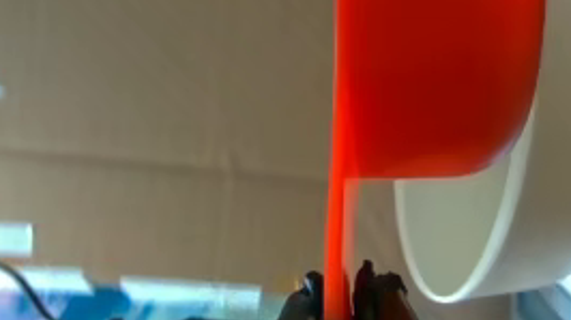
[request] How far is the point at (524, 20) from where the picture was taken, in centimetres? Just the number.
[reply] 9.0
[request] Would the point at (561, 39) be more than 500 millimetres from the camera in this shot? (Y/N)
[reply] N
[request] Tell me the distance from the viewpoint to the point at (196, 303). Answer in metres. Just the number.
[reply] 1.195
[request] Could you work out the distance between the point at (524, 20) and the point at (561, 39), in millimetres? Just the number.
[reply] 150
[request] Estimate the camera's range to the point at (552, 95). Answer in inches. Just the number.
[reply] 8.7
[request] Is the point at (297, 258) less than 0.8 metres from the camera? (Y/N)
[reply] N
